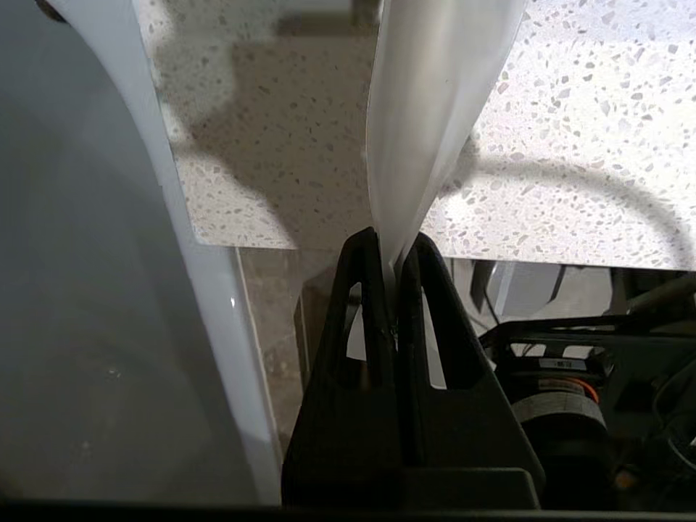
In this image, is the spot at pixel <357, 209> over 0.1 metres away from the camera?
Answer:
yes
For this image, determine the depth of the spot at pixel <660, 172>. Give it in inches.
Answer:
8.9
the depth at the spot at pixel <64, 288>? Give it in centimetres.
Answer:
106.2
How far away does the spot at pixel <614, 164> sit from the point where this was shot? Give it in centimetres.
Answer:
22.6
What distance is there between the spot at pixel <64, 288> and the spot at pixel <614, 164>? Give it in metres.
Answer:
1.141
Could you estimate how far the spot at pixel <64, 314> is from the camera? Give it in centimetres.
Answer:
110.9
